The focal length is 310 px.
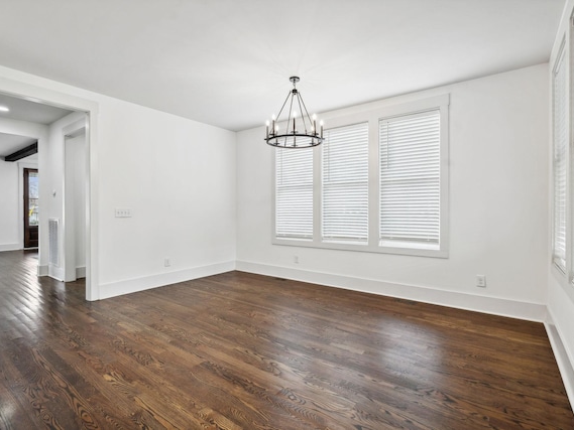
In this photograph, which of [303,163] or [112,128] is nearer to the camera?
[112,128]

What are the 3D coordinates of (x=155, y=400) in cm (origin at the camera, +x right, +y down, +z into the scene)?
(-80, 113, 189)

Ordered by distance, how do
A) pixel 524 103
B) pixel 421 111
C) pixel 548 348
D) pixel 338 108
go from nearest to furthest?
pixel 548 348 < pixel 524 103 < pixel 421 111 < pixel 338 108

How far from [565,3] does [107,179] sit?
4925 millimetres

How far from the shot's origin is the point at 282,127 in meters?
5.39

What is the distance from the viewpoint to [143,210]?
4565mm

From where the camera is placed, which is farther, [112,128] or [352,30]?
[112,128]

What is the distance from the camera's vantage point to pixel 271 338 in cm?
280

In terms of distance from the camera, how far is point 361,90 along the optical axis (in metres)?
3.90

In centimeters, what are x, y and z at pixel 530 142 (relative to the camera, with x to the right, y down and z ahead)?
(253, -76, 323)

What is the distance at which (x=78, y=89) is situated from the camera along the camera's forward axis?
385 centimetres

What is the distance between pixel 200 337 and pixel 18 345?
1.50 meters

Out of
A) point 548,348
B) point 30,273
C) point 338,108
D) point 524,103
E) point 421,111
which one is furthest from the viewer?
point 30,273

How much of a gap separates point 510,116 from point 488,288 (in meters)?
1.90

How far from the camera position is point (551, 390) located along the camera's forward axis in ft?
6.45

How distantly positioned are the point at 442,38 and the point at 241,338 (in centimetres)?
319

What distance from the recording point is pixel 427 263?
12.7ft

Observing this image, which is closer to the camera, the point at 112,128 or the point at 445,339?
the point at 445,339

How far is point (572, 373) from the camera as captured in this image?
200 centimetres

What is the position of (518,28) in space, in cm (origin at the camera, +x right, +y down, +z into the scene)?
(191, -154, 257)

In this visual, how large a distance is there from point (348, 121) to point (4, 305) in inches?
198

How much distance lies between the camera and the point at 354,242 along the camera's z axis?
456 cm

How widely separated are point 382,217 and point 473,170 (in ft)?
3.97
